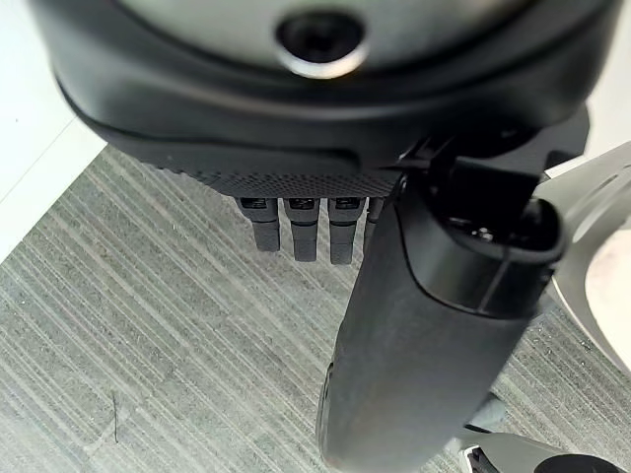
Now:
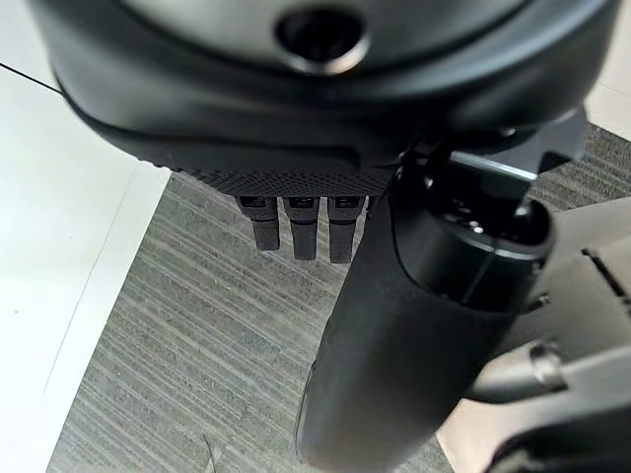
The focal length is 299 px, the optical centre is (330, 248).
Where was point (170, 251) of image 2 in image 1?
[127, 181]
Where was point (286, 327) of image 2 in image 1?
[240, 294]
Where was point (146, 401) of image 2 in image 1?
[50, 341]
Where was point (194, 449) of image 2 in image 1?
[96, 406]
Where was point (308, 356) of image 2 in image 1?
[255, 328]
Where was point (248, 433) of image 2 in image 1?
[167, 397]
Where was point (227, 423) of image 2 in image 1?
[145, 383]
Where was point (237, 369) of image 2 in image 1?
[173, 326]
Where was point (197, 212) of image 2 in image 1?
hidden
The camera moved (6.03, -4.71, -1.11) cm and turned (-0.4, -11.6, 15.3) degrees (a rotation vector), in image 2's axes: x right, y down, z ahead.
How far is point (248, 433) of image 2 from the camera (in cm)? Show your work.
In image 1: (167, 397)
Lens distortion: small
With the camera's turn undone = (167, 397) rotated by (0.4, 11.6, -15.3) degrees = (278, 411)
Shift in x = 278 - 248 = 30 px
Pixels from centre = 278 - 330 = -52 px
Depth = (focal length * move right - pixels from centre * move ahead) / shift = (299 * 6.03 - (-52) * (-1.11)) / 30 = (1802.97 - 57.72) / 30 = 1745.25 / 30 = 58.2 cm
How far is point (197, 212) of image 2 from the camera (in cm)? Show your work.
In image 1: hidden, so can't triangulate
Depth by eye ~ 61.1 cm
